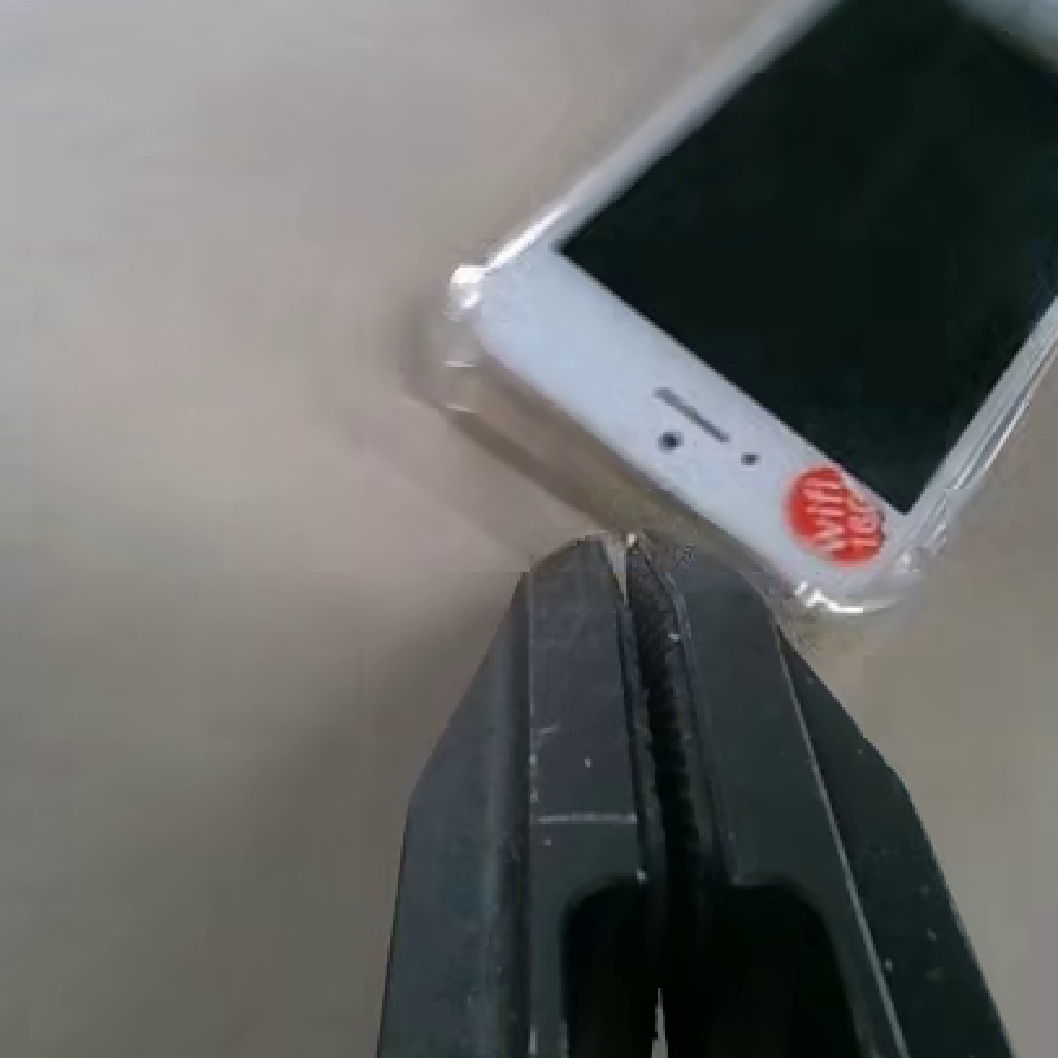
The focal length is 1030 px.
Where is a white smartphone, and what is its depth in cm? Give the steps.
Location: (804, 297)
Edge pixels: (669, 103), (1049, 359)
Apparent span = √((1049 − 669)² + (359 − 103)²) = 458 px
Real span ≈ 6.2 cm
Distance = focal length × real span / apparent span = 1030 × 6.2 / 458 = 13.9 cm
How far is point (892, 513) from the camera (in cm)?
11.7
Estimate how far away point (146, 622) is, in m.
0.097
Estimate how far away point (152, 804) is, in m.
0.086
